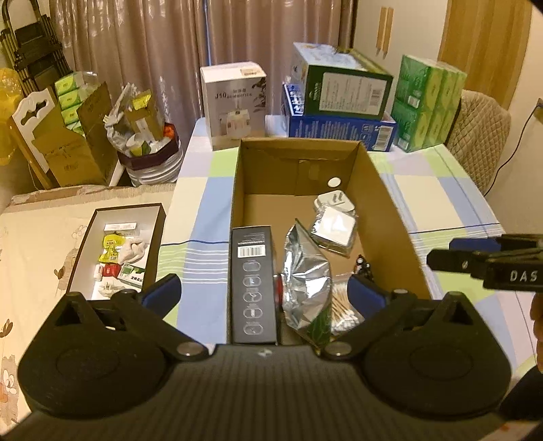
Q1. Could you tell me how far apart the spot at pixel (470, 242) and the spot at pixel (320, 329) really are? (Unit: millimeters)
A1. ~186 mm

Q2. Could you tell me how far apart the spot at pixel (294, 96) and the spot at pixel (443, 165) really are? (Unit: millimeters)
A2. ~473 mm

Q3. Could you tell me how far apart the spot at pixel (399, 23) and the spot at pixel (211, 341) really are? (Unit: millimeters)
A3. ~1183 mm

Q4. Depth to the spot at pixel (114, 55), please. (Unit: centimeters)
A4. Roughly 112.8 cm from the viewpoint.

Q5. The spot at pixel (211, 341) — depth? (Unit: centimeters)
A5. About 30.6 cm from the camera.

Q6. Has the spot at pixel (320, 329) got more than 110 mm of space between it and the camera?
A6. Yes

